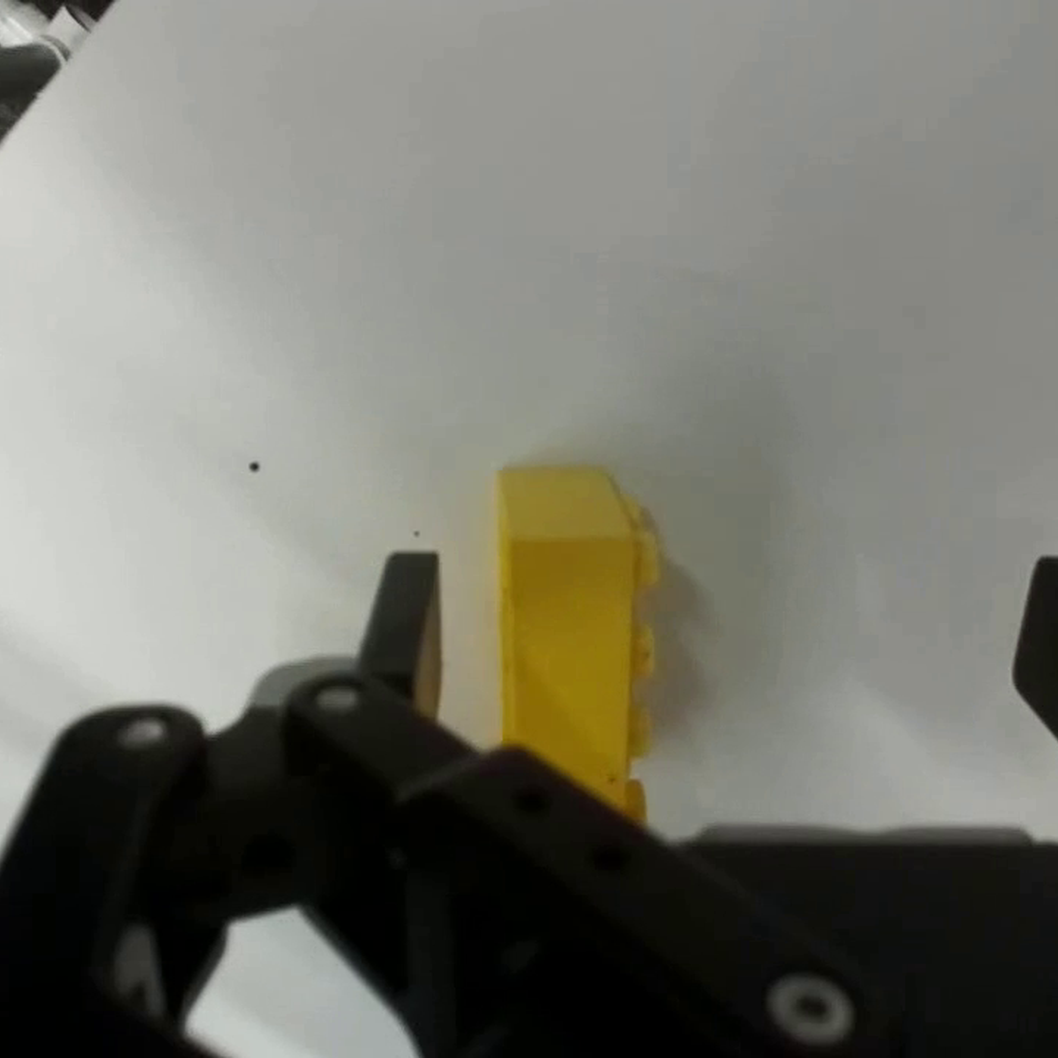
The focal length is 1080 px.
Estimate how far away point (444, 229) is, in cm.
17.2
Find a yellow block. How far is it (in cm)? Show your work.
Position in the image: (567, 634)
Opposite edges: (500, 643), (653, 643)
Apparent size = 653 − 500 = 153 px
True size ≈ 2.5 cm
Distance from the camera = focal length × true size ÷ apparent size = 1080 × 2.5 ÷ 153 = 17.6 cm
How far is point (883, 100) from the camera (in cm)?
16.9
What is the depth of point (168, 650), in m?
0.198
